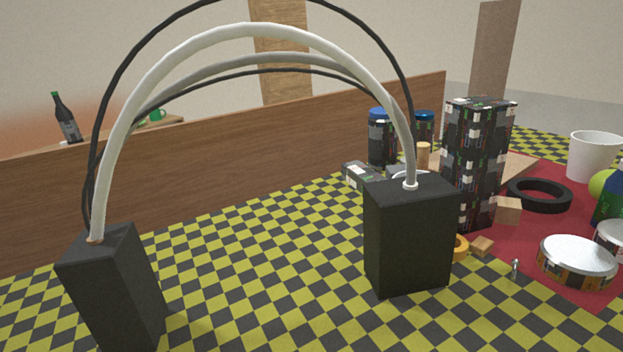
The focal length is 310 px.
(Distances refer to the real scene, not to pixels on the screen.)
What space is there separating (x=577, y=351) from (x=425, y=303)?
161 mm

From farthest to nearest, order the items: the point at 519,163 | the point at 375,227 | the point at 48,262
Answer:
the point at 48,262 → the point at 519,163 → the point at 375,227

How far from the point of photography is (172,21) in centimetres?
34.0

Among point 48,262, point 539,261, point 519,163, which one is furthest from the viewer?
point 48,262

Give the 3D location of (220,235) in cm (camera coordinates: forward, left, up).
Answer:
(59.9, 17.4, -11.2)

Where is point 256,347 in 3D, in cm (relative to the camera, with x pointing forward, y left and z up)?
(38.3, 6.8, -21.0)

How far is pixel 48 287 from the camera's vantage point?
509 mm

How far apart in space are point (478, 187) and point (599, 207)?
0.207 meters

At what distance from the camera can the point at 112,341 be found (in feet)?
1.209

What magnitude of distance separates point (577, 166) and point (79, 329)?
0.922 metres

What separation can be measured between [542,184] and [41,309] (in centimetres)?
90.0

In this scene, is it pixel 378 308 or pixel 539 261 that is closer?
pixel 378 308

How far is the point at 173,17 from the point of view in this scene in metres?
0.338

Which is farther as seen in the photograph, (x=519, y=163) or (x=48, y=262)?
(x=48, y=262)

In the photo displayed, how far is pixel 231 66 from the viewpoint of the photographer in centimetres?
34.5

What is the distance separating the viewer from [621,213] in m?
0.490

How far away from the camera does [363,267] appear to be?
49.1 cm

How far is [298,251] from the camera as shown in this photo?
536 mm

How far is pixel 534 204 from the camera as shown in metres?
0.574

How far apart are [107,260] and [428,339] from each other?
0.368 m

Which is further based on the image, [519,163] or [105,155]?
[519,163]

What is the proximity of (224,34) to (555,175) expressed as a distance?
2.464 ft

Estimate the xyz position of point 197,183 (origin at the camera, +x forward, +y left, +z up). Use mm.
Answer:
(880, 319, -22)
